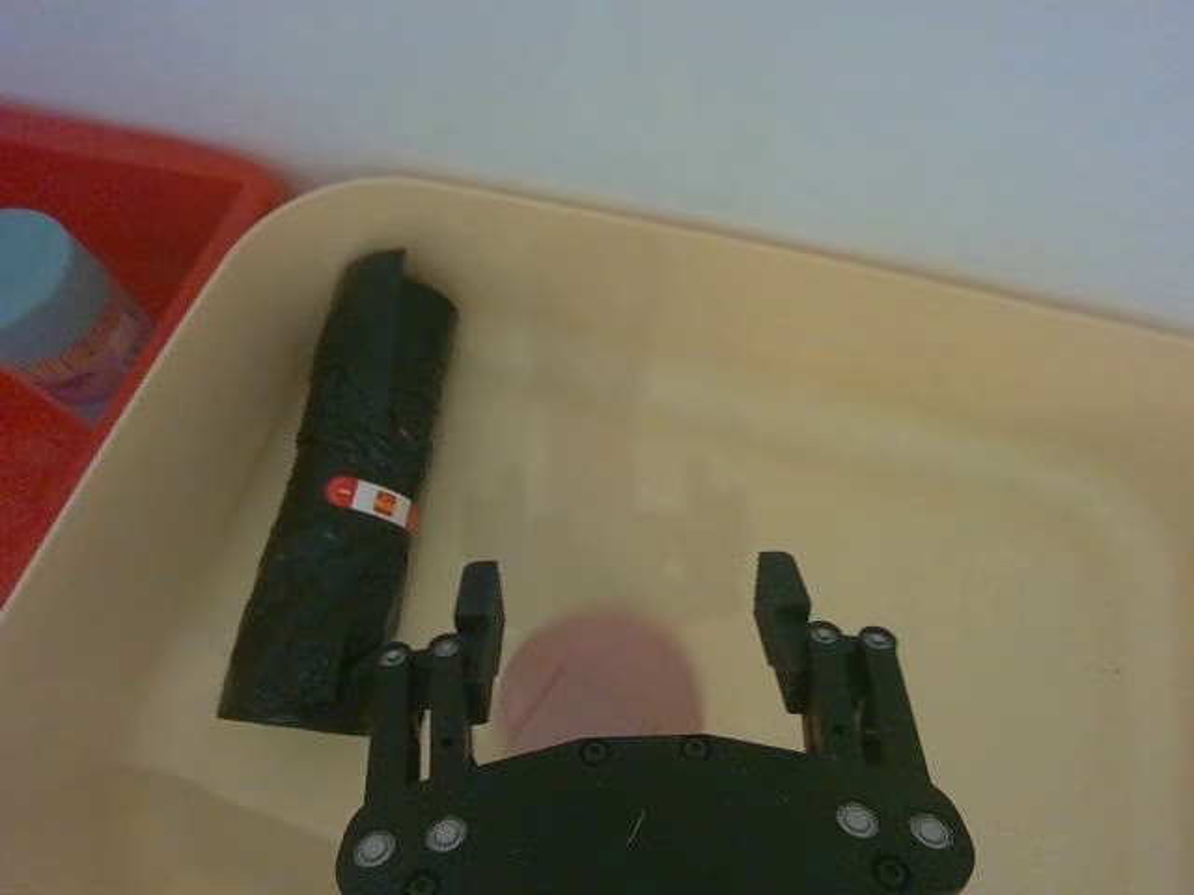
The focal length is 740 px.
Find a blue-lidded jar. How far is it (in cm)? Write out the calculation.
Position in the image: (71, 330)
Edge pixels: (12, 371), (89, 254)
Size in the image = √((89 - 12)² + (371 - 254)²) = 140 px
Actual size ≈ 4.7 cm
Distance from the camera = focal length · actual size / size in the image = 740 · 4.7 / 140 = 24.8 cm
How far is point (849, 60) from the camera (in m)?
0.178
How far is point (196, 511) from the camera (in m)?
0.250
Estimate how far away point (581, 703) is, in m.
0.251
